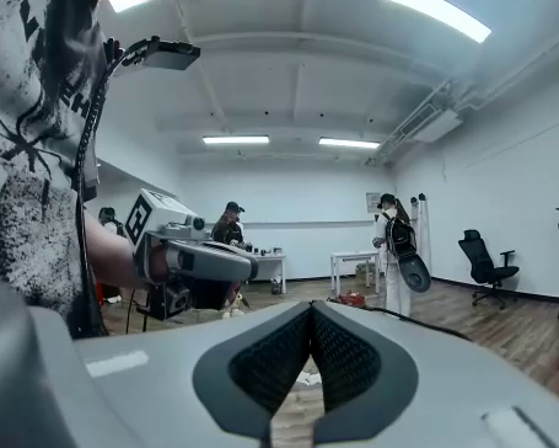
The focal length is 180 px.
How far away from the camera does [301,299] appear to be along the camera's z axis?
10.070ft

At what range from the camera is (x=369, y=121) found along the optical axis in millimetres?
3191

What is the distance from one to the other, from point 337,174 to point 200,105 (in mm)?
3360

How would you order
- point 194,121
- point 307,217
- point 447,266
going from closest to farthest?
point 447,266 < point 194,121 < point 307,217

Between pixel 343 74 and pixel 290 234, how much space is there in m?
3.369

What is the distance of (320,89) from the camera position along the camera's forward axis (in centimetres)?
255.3

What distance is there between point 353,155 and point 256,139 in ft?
8.042

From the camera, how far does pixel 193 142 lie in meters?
3.943

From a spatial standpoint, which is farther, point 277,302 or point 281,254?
point 281,254

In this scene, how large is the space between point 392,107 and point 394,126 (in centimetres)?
63.7

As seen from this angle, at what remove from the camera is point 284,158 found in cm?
439.1

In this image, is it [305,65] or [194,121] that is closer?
[305,65]

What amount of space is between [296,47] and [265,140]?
158.5 centimetres

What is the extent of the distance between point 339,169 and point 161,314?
4.765 meters

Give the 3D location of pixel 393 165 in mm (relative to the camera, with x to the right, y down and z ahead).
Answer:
(3065, -1597, 4286)

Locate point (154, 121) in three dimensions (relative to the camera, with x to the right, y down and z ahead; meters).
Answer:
(-2.615, -2.005, 3.215)

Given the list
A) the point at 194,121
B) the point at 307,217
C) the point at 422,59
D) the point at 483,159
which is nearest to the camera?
the point at 422,59

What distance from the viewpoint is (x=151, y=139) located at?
10.677 ft

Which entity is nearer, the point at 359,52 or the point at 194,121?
the point at 359,52

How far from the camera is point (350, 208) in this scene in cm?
433.5

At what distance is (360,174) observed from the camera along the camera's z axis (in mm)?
4383

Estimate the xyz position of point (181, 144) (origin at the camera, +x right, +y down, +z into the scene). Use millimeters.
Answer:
(-2364, -1814, 4037)

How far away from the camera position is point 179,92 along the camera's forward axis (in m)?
2.629
